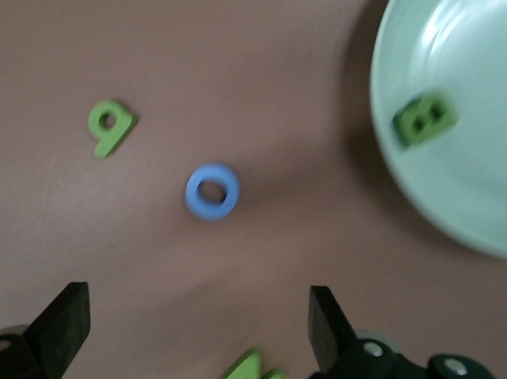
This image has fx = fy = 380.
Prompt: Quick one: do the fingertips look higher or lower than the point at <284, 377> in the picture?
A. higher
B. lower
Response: A

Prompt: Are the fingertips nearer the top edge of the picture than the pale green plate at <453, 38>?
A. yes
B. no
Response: B

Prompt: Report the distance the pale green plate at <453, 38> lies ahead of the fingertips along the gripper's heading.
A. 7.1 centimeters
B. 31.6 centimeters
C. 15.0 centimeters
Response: A

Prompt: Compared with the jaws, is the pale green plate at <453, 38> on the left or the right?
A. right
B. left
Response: A

